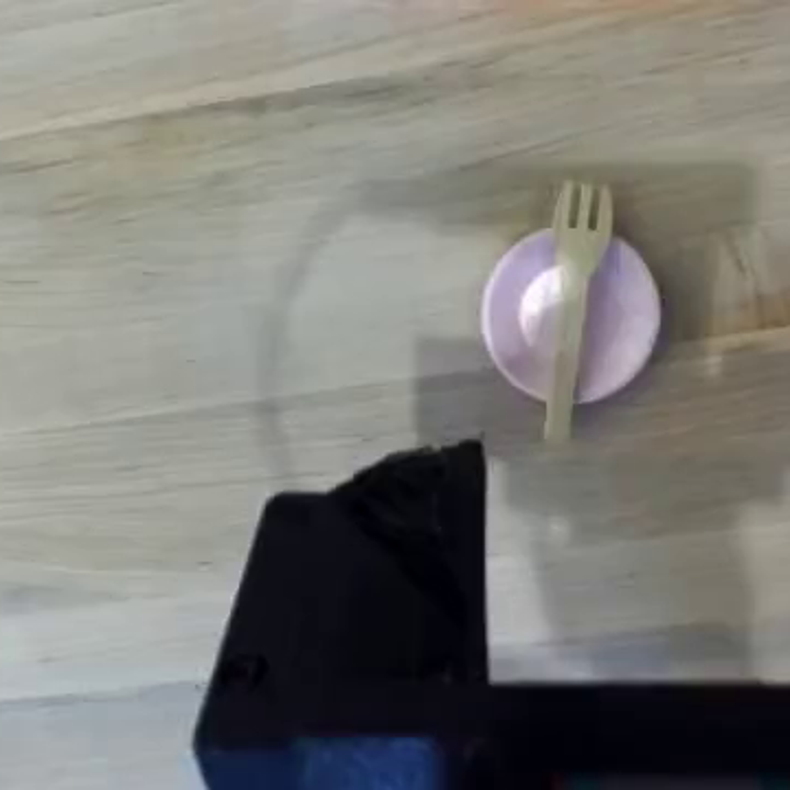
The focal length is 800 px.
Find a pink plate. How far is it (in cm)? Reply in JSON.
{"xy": [521, 292], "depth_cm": 36.2}
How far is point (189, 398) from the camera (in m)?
0.386
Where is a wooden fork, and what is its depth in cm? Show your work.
Position in the image: (584, 216)
Edge pixels: (574, 405), (584, 184)
Span in pixels = sqrt((584 - 574)^2 + (405 - 184)^2) = 221 px
True span ≈ 9.7 cm
Distance from the camera = focal length * true span / span in pixels = 800 * 9.7 / 221 = 35.1 cm
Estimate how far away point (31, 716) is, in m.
0.418
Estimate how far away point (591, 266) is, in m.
0.349
